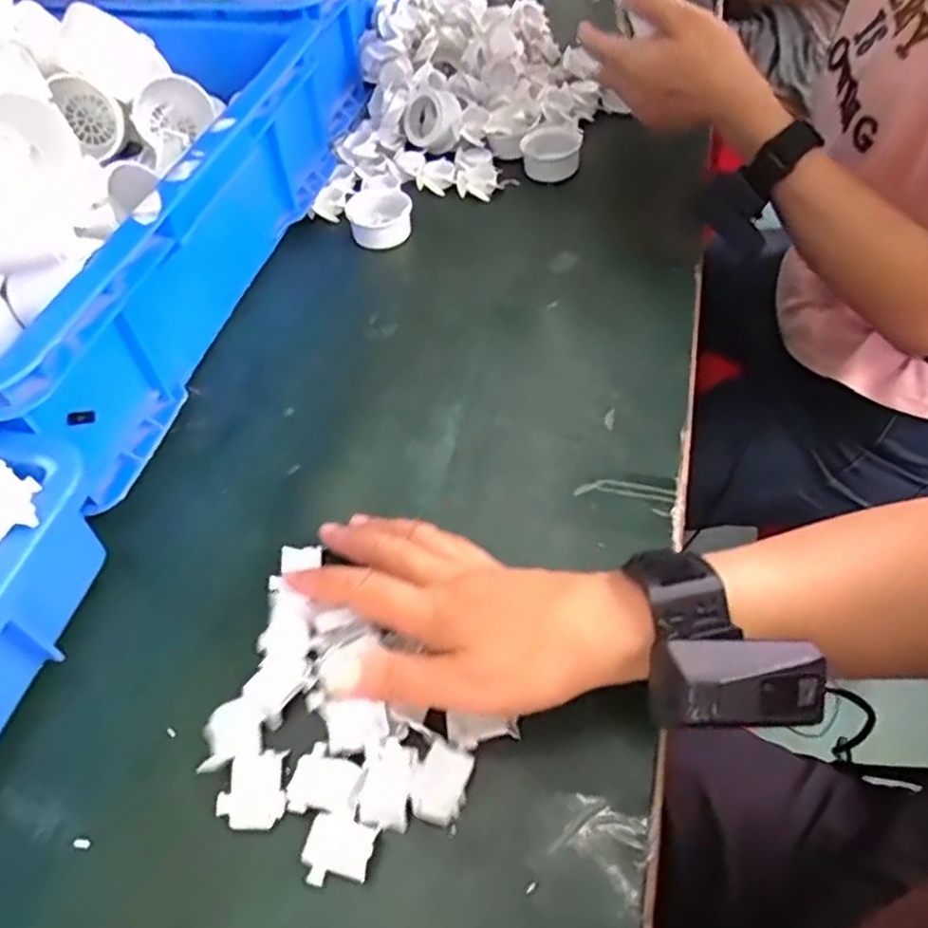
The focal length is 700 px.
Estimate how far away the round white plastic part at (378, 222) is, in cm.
58.1
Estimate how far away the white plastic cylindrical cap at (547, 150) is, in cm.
62.3
